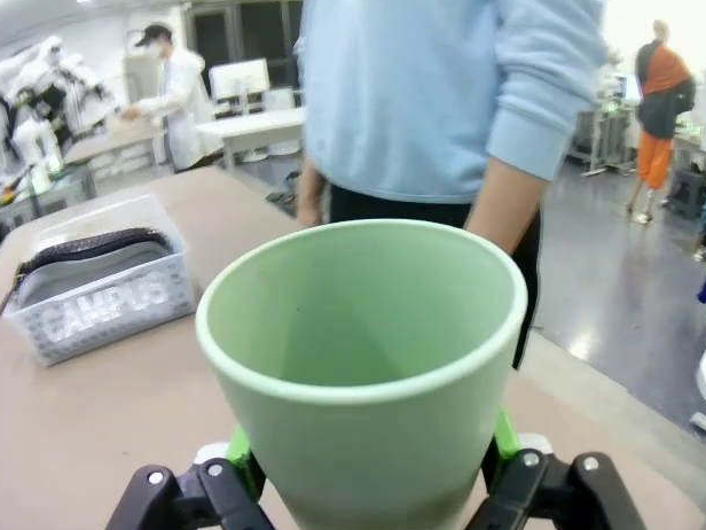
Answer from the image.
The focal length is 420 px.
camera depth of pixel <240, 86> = 186 in
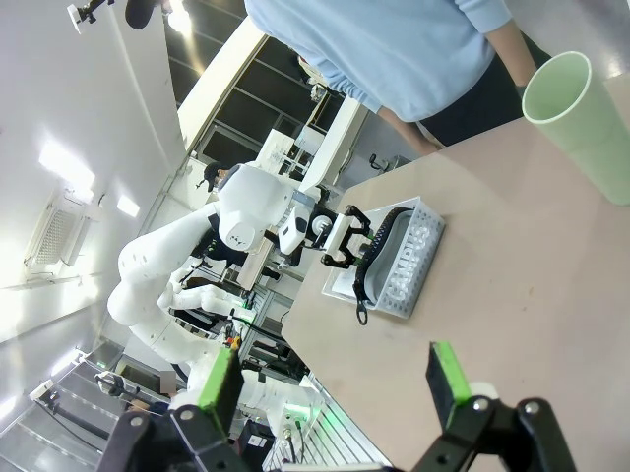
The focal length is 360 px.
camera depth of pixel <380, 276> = 23 in
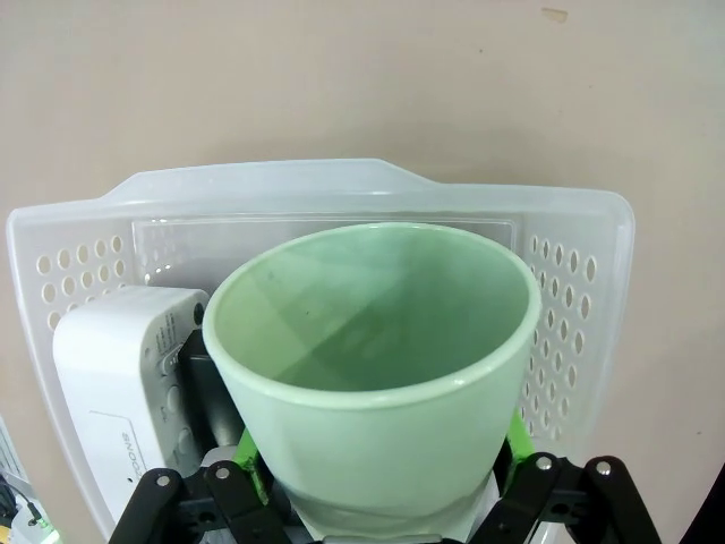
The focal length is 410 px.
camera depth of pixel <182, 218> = 7 in
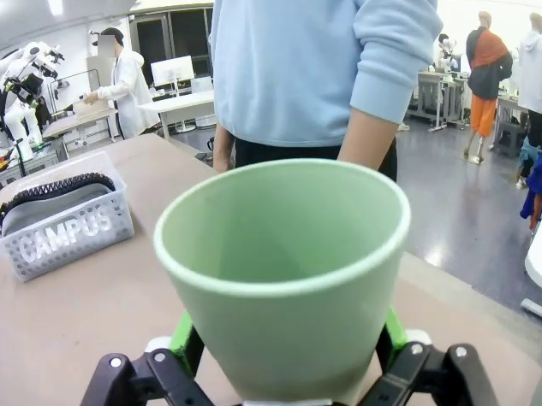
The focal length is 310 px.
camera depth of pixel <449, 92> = 158 in
